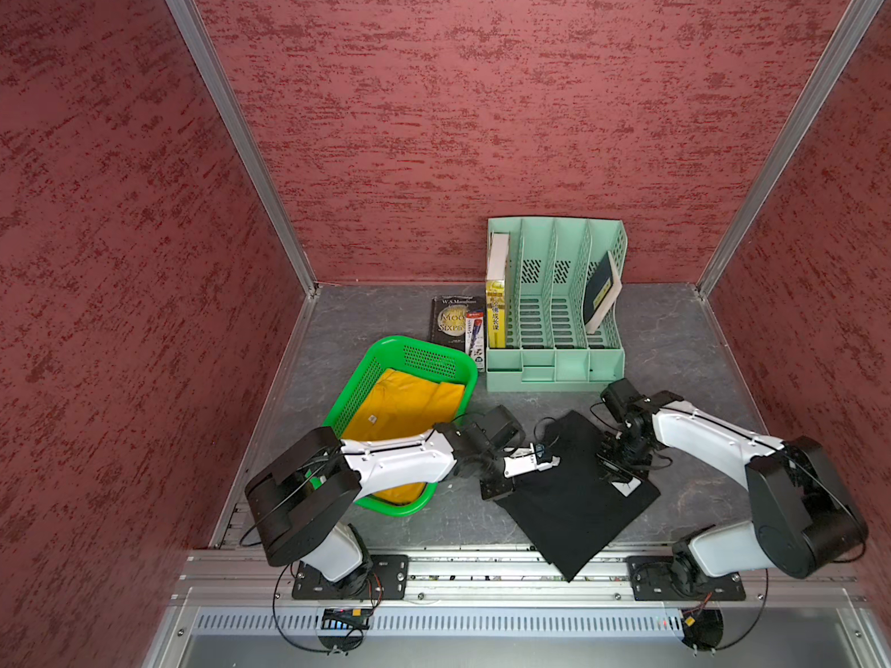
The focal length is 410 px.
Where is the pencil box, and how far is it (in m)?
(475, 322), 1.094 m
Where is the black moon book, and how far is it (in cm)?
(448, 312), 113.9 cm
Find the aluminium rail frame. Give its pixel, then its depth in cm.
(501, 607), 74.5 cm
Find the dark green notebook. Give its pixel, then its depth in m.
(603, 285), 1.028 m
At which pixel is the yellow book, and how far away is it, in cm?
(496, 278), 86.7 cm
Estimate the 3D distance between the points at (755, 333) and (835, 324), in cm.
24.7
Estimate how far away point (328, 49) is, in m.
0.788
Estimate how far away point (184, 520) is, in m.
0.760
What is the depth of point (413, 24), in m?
0.755
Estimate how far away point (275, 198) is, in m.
1.025
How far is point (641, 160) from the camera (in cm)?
96.2
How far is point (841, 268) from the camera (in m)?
0.796
